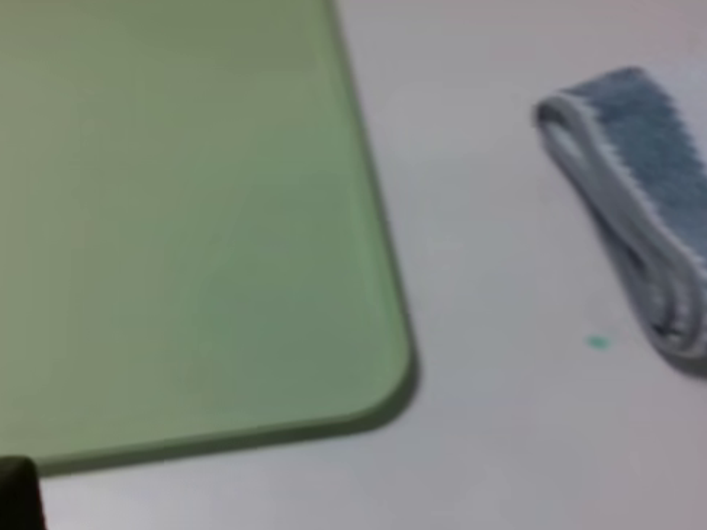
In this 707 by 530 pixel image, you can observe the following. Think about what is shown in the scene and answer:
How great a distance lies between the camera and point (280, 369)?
40.1cm

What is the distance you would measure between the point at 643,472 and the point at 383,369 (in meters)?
0.119

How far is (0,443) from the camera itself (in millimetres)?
381

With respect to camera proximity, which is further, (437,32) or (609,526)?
(437,32)

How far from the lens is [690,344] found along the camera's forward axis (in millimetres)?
384

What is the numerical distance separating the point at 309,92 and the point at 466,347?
0.601ft

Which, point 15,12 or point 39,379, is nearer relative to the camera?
point 39,379

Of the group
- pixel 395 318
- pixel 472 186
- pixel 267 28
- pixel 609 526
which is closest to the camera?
pixel 609 526

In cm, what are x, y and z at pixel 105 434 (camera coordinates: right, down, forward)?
(-10.8, 7.4, 38.4)

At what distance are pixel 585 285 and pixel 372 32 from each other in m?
0.209

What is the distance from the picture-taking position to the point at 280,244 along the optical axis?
44.2cm

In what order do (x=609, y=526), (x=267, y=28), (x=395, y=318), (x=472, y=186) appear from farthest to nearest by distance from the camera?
(x=267, y=28)
(x=472, y=186)
(x=395, y=318)
(x=609, y=526)

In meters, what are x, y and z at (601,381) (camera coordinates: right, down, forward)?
(0.112, 0.052, 0.400)

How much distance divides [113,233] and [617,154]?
0.251 metres

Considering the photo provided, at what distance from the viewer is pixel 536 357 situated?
40.6 centimetres

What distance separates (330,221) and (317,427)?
0.375ft

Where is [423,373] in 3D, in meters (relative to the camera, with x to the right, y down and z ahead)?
(0.032, 0.050, 0.401)

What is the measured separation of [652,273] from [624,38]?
0.628 ft

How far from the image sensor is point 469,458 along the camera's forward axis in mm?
378

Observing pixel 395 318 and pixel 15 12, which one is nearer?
pixel 395 318

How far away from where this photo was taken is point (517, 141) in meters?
0.484

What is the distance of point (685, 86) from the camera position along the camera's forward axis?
46.5cm

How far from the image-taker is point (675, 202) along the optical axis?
416 mm
